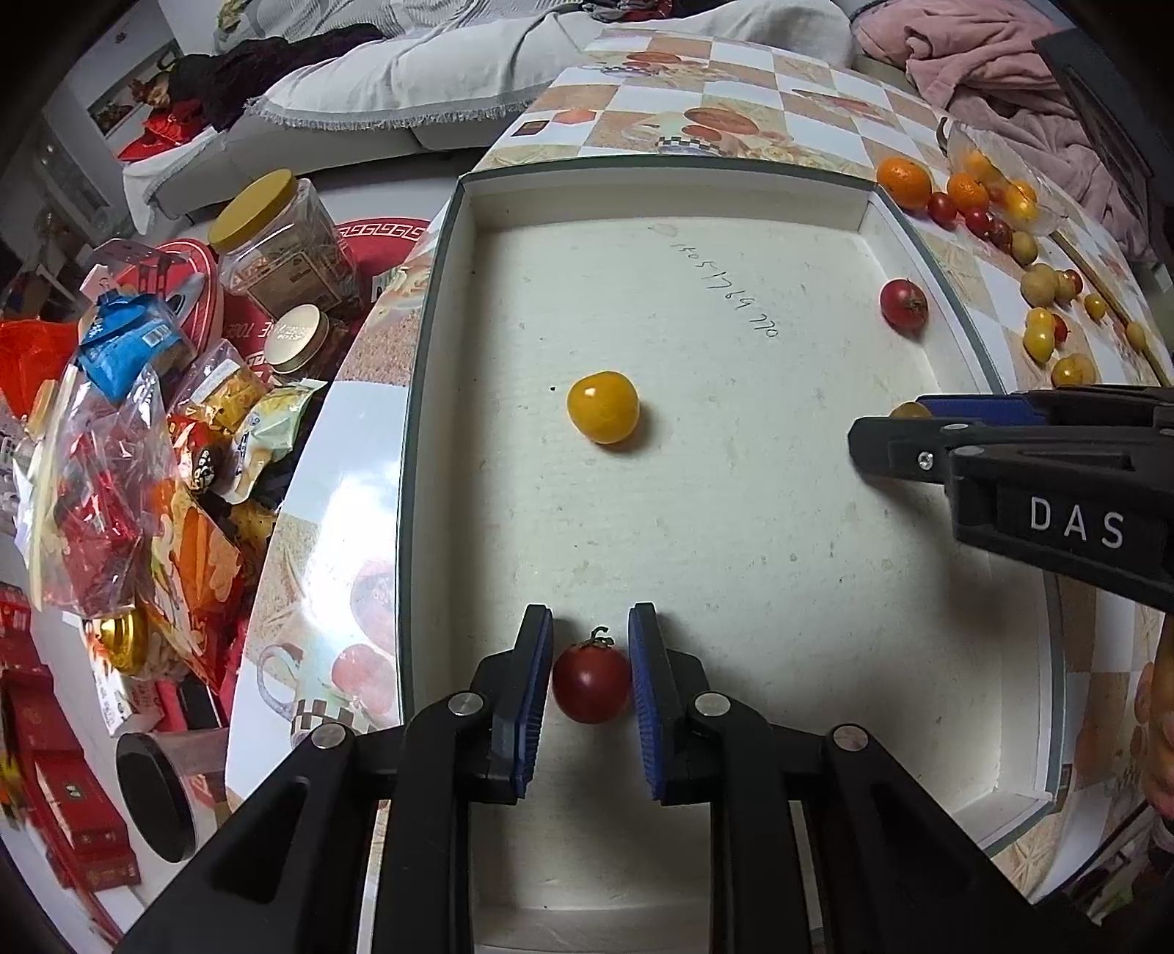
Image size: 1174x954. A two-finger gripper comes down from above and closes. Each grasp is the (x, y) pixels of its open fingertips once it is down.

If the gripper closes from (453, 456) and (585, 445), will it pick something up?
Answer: No

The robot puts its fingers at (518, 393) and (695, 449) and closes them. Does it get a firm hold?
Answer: Yes

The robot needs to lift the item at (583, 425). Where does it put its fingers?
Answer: [[536, 424], [670, 417]]

